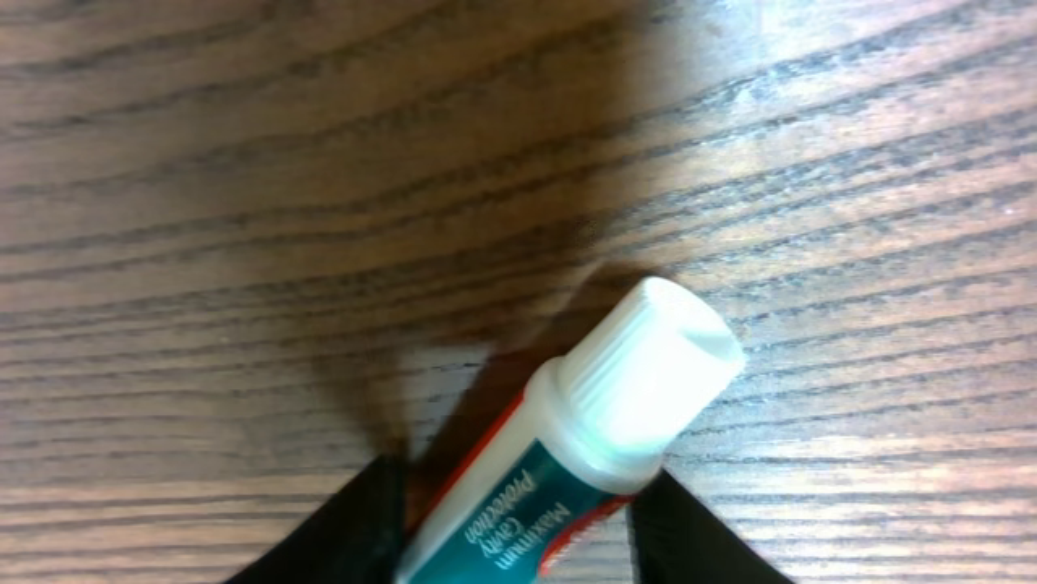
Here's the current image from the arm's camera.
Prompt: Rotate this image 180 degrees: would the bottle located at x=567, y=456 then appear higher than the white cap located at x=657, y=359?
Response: yes

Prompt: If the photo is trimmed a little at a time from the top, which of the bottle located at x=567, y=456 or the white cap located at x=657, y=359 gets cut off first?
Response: the white cap

